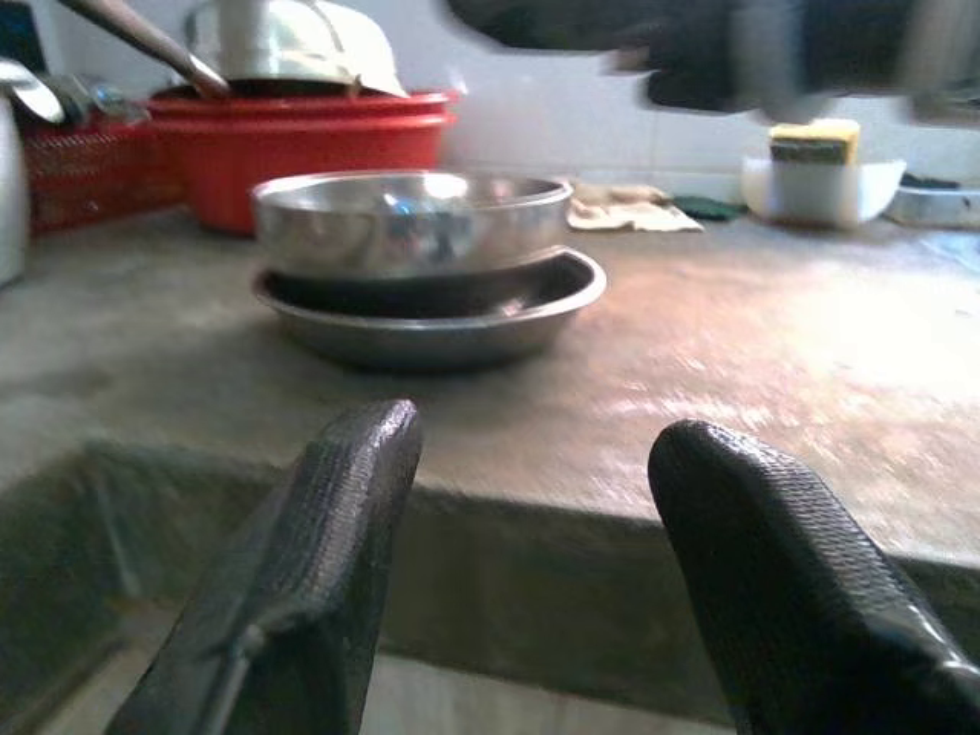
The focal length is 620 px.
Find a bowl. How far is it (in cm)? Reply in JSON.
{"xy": [378, 228], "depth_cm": 23.0}
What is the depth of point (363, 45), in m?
0.508
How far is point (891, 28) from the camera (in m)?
0.171
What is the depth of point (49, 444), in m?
0.208
